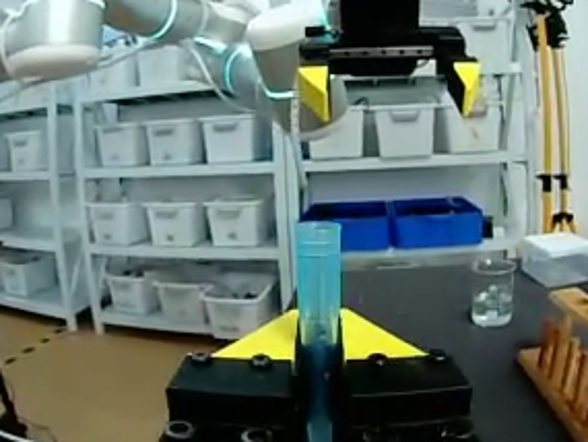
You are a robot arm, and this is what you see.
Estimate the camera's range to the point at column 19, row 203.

I'd say 286.5 centimeters.

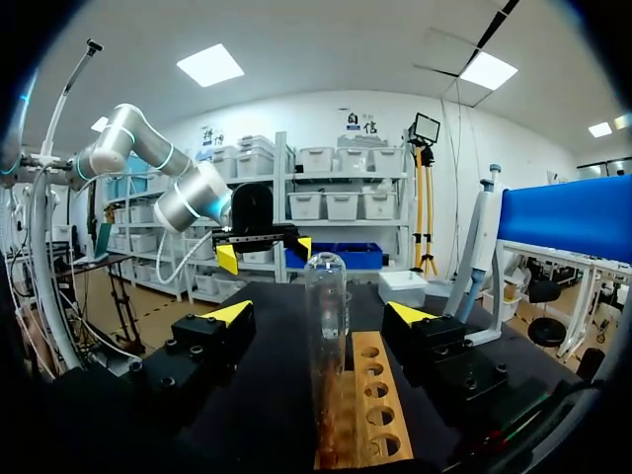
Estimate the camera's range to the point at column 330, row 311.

I'd say 9.4 centimeters.

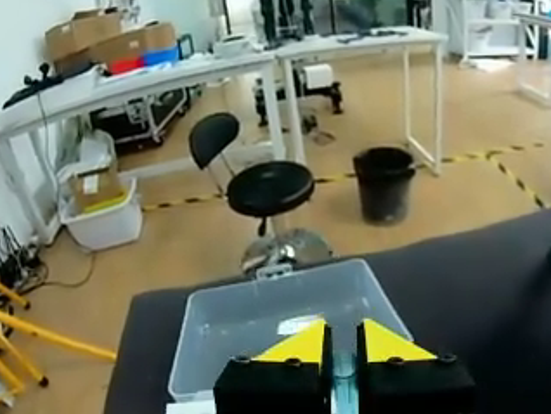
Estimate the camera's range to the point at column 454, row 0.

I'd say 358.4 centimeters.

